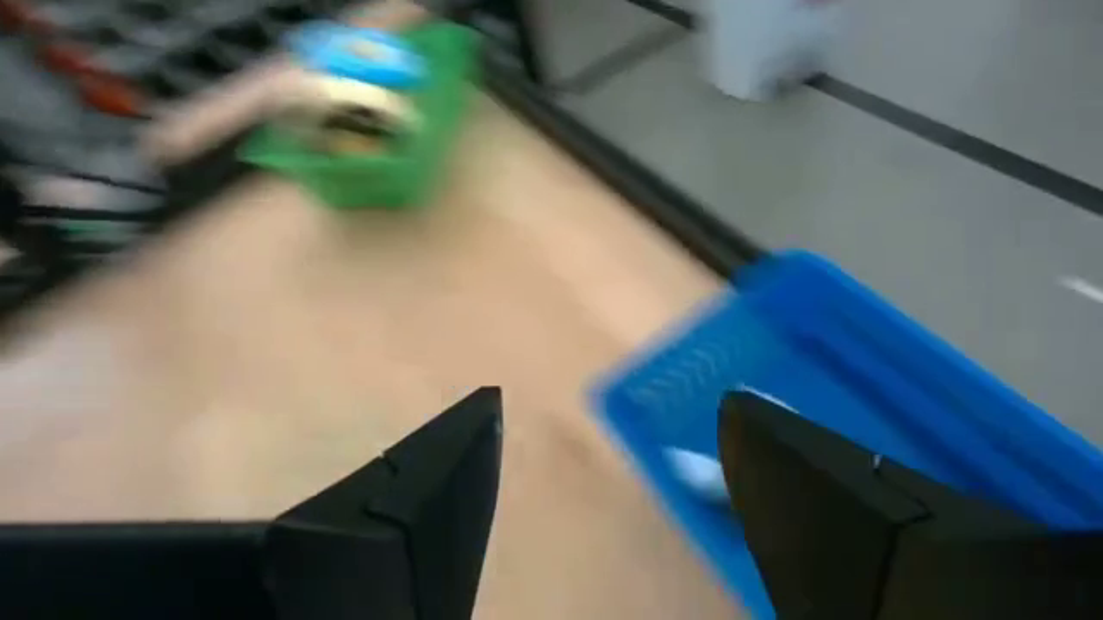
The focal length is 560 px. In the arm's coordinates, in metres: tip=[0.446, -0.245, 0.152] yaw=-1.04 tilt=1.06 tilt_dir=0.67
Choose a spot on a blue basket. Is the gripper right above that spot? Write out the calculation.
Blue basket: pixel (802, 338)
Where the gripper would land: (668, 583)
Offset right in the picture ≈ 0.074 m
Offset up in the picture ≈ 0.094 m
Picture right, in the arm's axes = (cos(yaw), sin(yaw)) = (cos(-1.04), sin(-1.04)) = (0.506, -0.862)
Picture up, in the arm's axes = (-sin(yaw), cos(yaw)) = (0.862, 0.506)
Move = offset right × picture right + offset up × picture up = 0.074 × (0.506, -0.862) + 0.094 × (0.862, 0.506) = (0.118, -0.016) m
Goal = tip + move = (0.446, -0.245) + (0.118, -0.016) = (0.564, -0.261) m
Length of the move = √(0.118² + (-0.016)²) = 0.119 m
Lined up (within 0.02 m)? 0.119 ≥ 0.02, so no
